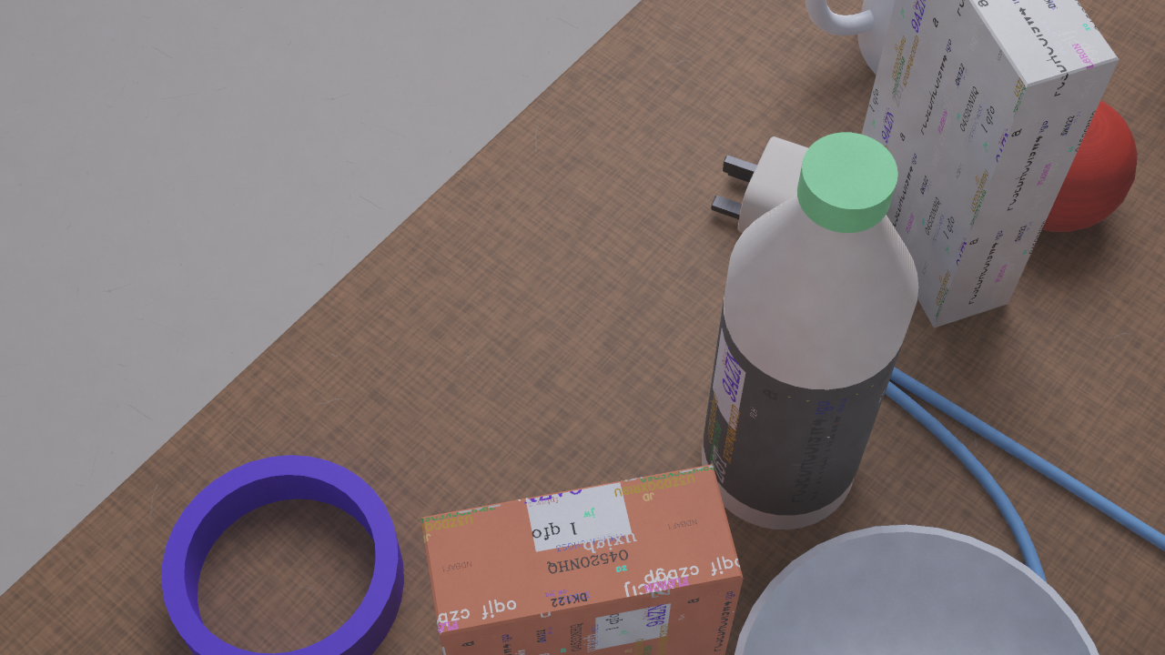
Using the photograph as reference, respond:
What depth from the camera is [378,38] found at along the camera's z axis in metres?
2.009

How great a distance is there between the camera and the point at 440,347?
0.687 m

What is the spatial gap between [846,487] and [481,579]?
0.223 m

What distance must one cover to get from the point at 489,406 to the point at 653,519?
21.5 cm

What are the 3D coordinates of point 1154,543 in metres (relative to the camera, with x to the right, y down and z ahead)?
(0.237, 0.090, 0.634)

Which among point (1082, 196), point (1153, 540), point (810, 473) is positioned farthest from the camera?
point (1082, 196)

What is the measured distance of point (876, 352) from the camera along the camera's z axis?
0.521m

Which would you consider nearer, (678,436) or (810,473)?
(810,473)

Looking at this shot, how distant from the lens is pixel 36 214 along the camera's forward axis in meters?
1.867

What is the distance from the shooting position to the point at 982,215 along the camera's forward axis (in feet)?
2.017

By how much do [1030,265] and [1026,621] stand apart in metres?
0.187

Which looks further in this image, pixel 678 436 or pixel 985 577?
pixel 678 436

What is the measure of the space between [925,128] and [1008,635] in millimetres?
208

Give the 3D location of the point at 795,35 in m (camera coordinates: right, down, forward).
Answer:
(0.109, -0.149, 0.780)

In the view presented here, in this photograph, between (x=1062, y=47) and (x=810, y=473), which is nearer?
(x=1062, y=47)

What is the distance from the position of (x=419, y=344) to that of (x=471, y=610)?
0.821 feet

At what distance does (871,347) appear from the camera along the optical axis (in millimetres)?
517

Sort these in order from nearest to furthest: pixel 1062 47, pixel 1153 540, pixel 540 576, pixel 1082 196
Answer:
pixel 540 576 → pixel 1062 47 → pixel 1153 540 → pixel 1082 196

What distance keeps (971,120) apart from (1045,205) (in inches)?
2.35

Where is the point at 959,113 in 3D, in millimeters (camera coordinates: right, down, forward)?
(148, -84, 601)

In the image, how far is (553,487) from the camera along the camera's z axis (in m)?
0.651

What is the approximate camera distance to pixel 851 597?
609 mm

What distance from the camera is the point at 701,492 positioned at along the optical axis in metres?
0.472
